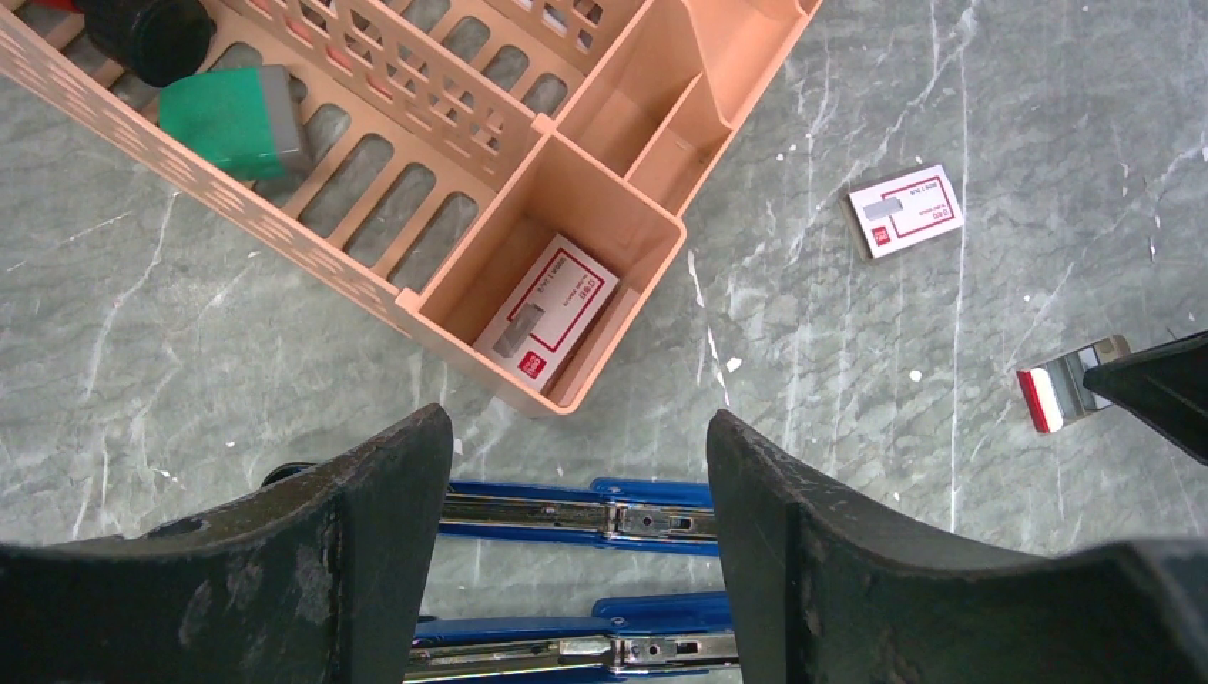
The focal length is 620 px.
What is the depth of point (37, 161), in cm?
25.9
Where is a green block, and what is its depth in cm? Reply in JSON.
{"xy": [228, 113], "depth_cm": 25.4}
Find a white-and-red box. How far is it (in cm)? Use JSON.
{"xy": [556, 302], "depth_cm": 28.7}
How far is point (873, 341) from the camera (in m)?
0.344
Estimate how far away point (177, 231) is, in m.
0.268
